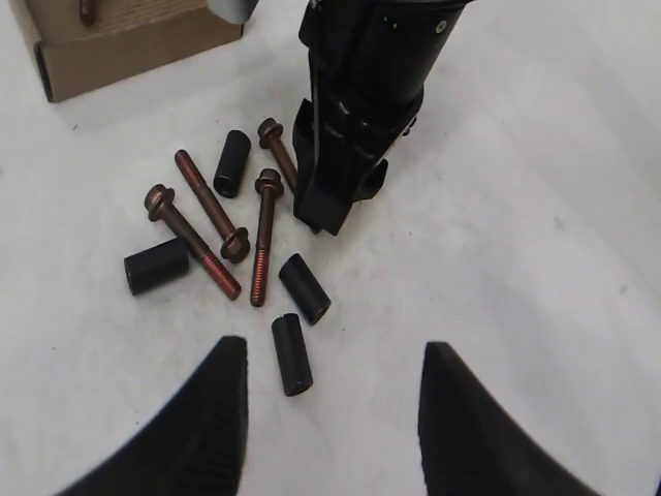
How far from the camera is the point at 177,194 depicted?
0.987ft

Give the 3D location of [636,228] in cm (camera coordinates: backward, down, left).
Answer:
(-38.5, 0.2, -22.8)

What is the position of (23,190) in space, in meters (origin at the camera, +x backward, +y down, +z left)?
(-0.280, -0.019, 0.167)

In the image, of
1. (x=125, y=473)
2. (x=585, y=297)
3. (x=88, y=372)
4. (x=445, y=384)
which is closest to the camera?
(x=125, y=473)

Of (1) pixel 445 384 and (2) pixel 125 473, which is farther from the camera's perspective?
(1) pixel 445 384

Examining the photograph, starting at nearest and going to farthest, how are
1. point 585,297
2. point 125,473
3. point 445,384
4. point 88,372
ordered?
point 125,473
point 445,384
point 88,372
point 585,297

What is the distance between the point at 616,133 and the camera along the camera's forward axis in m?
0.432

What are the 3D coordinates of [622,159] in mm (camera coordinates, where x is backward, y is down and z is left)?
(-418, -54, -236)

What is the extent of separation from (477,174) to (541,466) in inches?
12.15

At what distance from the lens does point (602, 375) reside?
0.317 meters

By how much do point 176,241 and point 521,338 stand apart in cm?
21.3

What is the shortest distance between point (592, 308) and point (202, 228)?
0.257 m

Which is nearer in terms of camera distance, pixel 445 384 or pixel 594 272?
pixel 445 384

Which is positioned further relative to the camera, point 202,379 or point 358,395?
point 358,395

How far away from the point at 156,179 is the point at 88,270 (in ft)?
0.216

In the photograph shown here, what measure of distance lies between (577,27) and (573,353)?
0.329 metres

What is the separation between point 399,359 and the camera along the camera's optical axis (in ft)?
0.947

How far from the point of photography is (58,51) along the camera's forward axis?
0.277m

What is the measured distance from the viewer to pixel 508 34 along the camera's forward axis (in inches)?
18.19

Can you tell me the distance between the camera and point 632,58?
49.0 centimetres

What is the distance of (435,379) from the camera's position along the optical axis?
115mm

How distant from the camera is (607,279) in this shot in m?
0.356

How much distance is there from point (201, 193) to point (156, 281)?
59 mm
